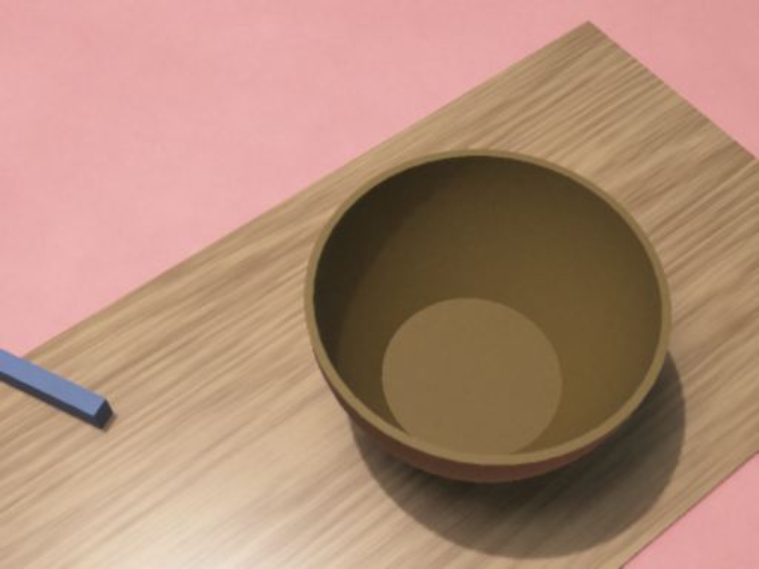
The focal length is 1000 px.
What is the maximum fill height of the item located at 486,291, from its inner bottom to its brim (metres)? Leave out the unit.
0.066
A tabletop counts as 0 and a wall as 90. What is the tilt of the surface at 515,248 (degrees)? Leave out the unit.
65
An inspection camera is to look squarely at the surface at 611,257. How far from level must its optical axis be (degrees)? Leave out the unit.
14
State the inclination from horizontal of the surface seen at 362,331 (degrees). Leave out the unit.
61
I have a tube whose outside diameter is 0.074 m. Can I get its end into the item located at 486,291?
Yes
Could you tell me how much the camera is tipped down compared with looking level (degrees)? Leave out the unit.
58
